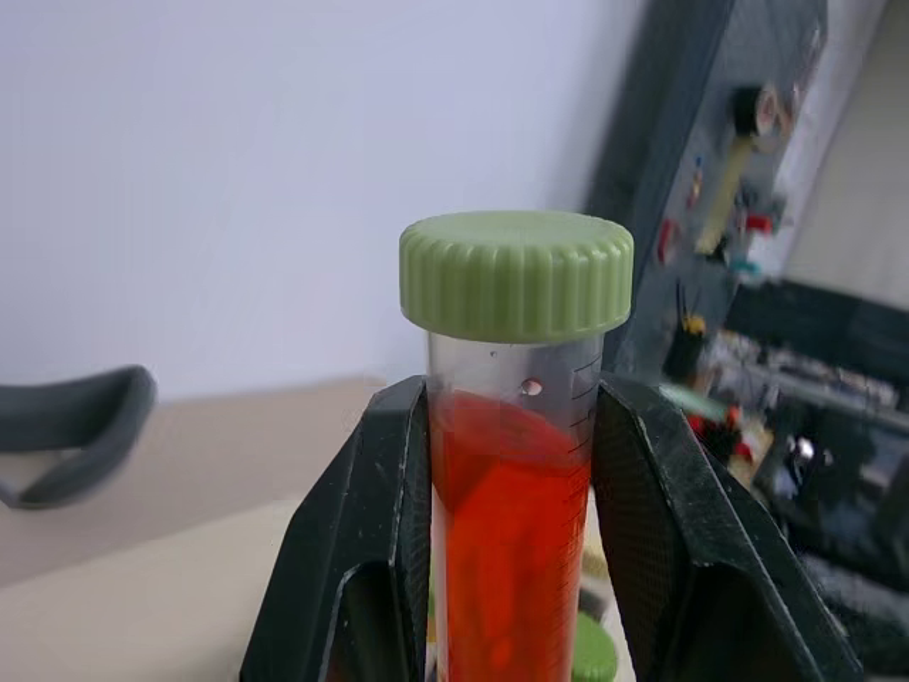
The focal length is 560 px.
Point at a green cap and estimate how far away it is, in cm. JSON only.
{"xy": [490, 276], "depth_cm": 6.9}
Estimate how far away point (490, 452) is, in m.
0.082
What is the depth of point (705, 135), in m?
1.032
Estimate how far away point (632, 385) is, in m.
0.085
